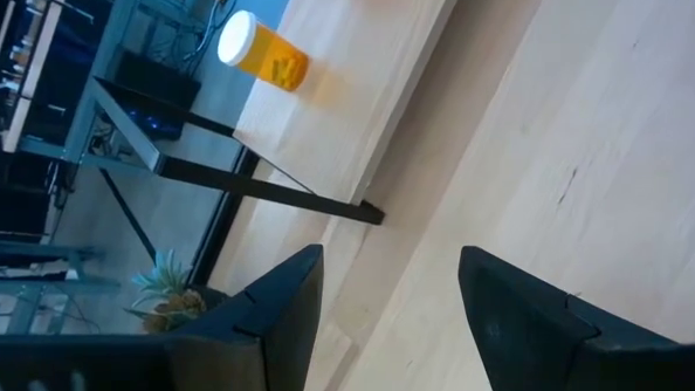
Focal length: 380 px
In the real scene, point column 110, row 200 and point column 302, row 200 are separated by 377 centimeters, point to point.
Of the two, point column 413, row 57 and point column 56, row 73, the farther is point column 56, row 73.
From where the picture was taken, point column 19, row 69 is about 249 centimeters away.
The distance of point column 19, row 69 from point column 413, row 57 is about 318 centimeters.
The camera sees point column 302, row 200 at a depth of 25 centimeters.
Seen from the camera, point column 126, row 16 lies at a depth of 260 centimeters.
